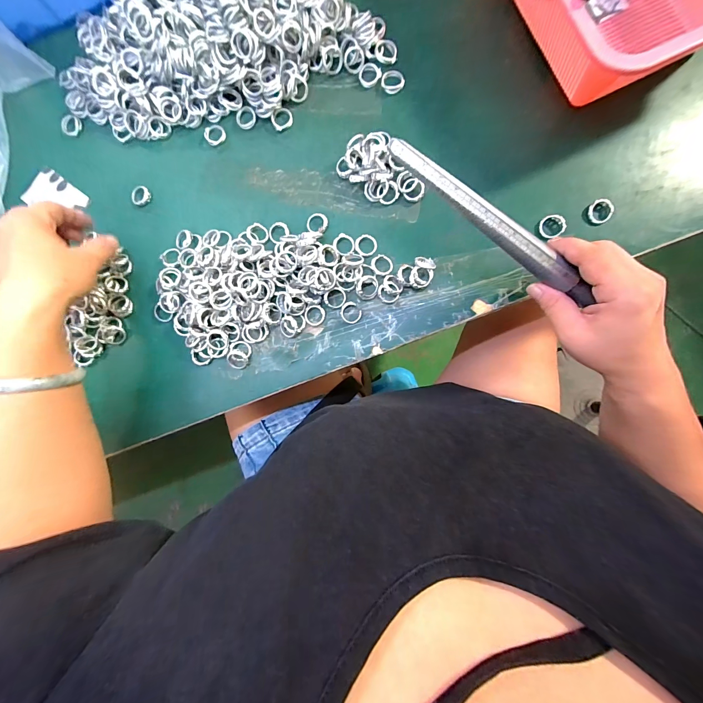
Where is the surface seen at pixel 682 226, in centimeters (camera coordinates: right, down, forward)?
(30.8, -11.6, 28.8)

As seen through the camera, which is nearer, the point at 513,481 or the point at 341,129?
the point at 513,481

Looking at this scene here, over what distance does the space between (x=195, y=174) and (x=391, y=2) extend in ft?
0.89

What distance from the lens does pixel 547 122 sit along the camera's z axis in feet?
0.99

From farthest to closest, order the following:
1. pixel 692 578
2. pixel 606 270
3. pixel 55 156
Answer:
pixel 55 156 > pixel 606 270 > pixel 692 578

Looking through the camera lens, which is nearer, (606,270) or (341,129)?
(606,270)

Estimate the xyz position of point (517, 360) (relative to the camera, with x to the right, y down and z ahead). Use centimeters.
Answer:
(22.9, 1.2, 42.8)

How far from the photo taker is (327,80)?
0.33m

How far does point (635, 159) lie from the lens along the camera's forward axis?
0.29m

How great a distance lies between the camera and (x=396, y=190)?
31.3cm

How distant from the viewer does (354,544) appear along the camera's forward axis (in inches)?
6.12

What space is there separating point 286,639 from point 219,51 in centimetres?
46.2

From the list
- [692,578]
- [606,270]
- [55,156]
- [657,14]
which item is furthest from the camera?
[55,156]

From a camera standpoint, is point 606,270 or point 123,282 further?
point 123,282

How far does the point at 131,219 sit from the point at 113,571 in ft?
1.10

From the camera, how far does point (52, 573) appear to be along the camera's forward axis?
0.635 ft

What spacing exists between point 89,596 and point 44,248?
25.2 centimetres

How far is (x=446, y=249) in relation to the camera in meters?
0.31

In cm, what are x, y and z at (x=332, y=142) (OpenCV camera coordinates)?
(-2.0, -22.3, 33.0)

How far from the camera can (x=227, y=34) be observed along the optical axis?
0.30m

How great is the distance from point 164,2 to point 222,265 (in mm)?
269

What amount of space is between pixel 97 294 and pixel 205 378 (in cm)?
14.4

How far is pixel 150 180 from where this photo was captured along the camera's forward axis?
34.8 cm
